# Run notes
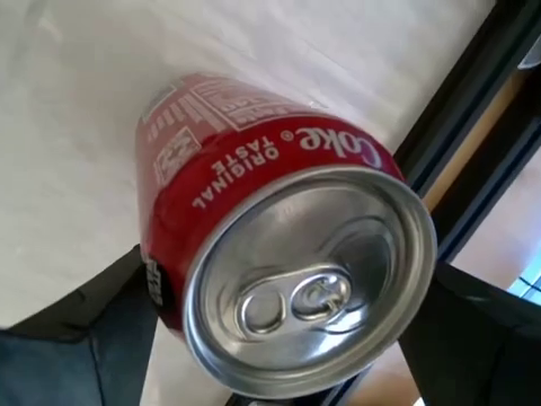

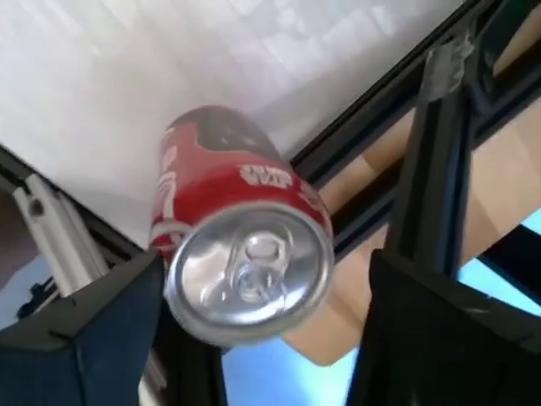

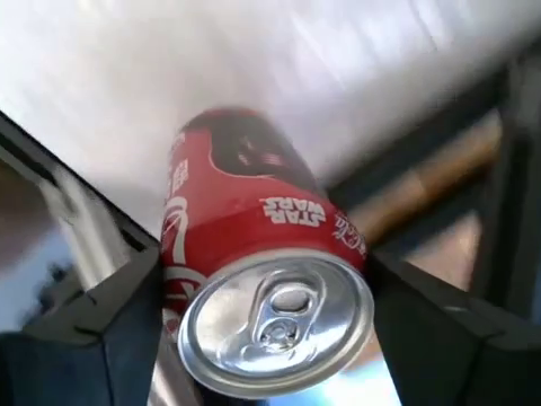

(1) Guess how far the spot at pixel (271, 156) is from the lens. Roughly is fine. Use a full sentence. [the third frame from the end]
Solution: The distance between the camera and the spot at pixel (271, 156) comes out to 7 cm.
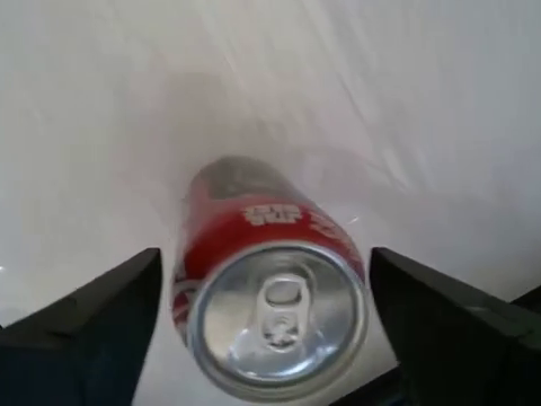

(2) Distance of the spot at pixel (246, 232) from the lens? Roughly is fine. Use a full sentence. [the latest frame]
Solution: The picture puts the spot at pixel (246, 232) at a depth of 10 cm.
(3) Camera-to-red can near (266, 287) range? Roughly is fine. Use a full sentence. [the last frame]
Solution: The depth of the red can near (266, 287) is 10 cm.
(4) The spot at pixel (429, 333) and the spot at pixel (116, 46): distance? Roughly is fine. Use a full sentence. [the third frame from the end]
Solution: The real-world distance between the spot at pixel (429, 333) and the spot at pixel (116, 46) is approximately 19 cm.
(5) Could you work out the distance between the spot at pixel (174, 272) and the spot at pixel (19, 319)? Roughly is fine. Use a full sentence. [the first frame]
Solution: The estimated distance from the spot at pixel (19, 319) to the spot at pixel (174, 272) is 16 cm.
